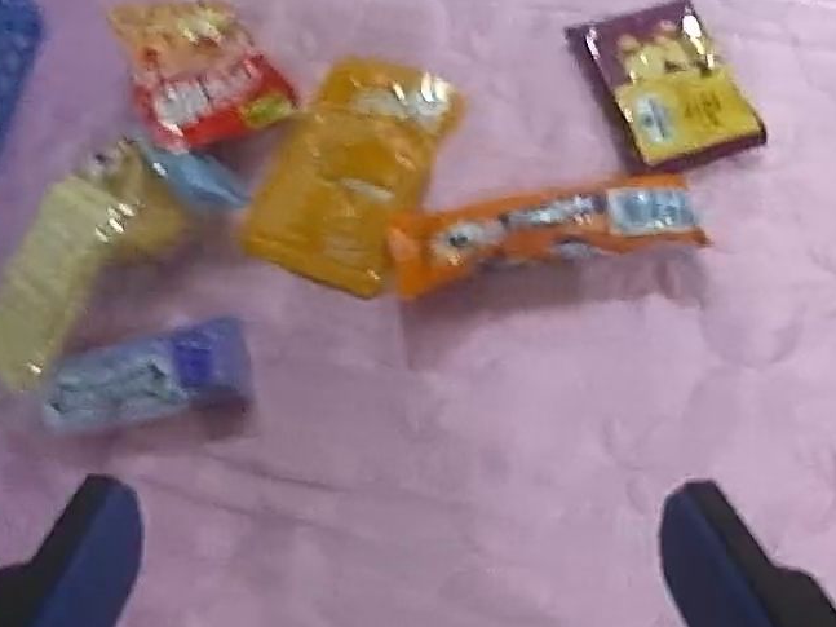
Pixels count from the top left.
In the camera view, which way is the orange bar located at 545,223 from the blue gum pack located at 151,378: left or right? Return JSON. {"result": "right"}
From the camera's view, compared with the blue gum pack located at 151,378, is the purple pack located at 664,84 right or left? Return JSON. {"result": "right"}
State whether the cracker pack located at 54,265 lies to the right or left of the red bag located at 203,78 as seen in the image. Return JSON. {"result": "left"}
